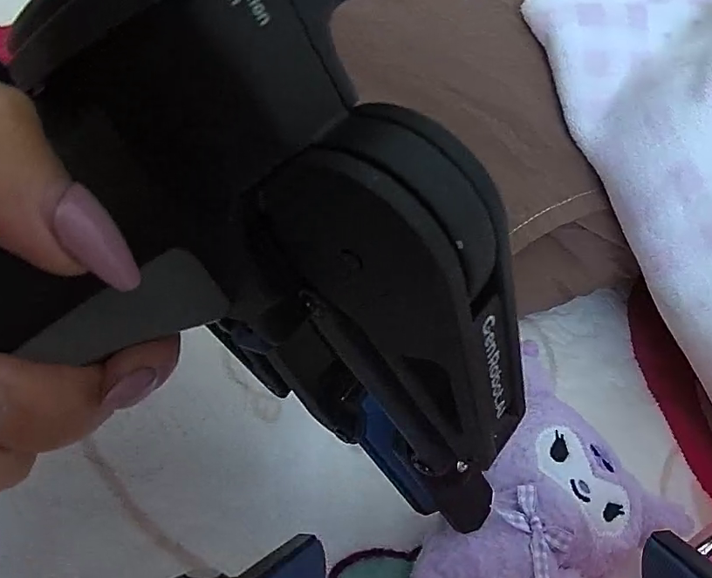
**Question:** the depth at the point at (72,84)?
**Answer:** 9.9 centimeters

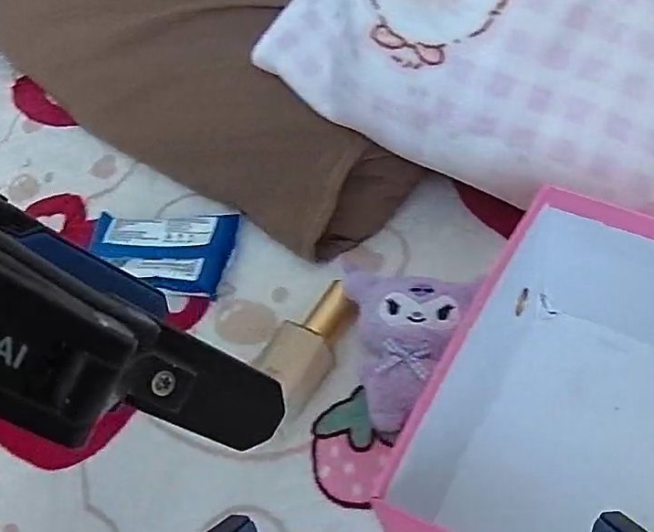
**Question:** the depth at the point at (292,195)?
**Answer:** 50.3 centimeters

